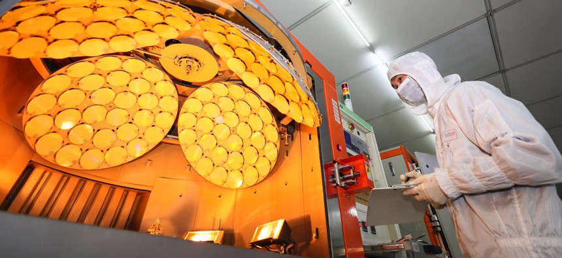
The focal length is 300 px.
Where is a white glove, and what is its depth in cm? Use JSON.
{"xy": [427, 191], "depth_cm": 121.4}
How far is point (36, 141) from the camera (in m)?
1.433
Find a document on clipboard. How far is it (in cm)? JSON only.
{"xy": [393, 206], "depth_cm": 131.6}
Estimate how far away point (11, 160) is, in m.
1.353
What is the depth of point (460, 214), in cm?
121.1
